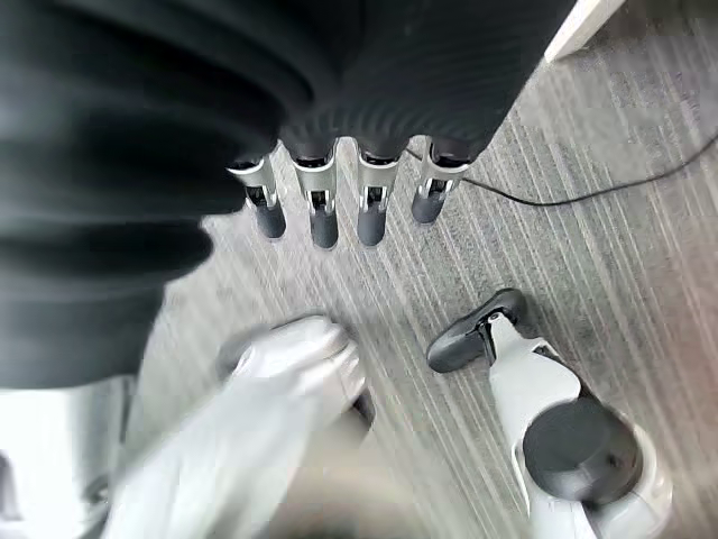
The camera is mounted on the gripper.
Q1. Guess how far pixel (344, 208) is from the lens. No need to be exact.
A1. Close to 62 cm.

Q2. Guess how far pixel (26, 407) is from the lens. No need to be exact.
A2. Close to 9 cm.

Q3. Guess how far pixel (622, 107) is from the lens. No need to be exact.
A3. Close to 55 cm.

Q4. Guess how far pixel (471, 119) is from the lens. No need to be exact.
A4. Close to 8 cm.

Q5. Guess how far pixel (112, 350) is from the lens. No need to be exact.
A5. Close to 8 cm.

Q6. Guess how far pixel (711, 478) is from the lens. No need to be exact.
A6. Close to 60 cm.

